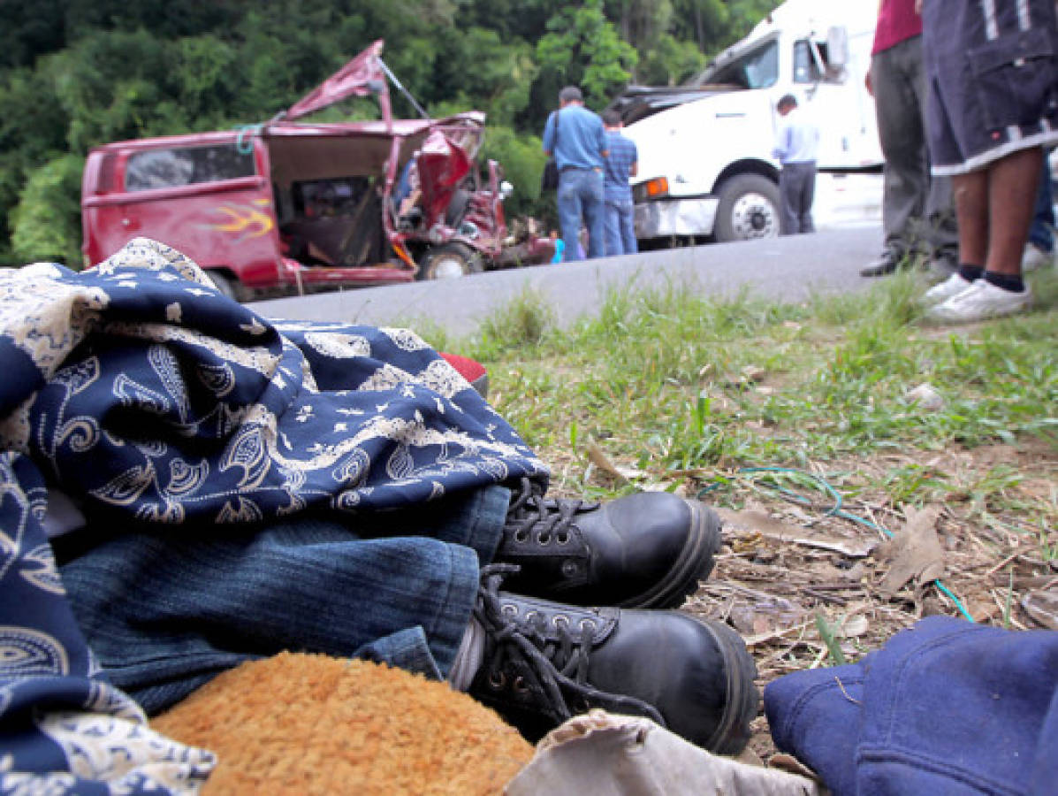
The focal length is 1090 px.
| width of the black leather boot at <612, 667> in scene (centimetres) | 8.8 |
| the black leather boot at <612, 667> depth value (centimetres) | 98.2 |
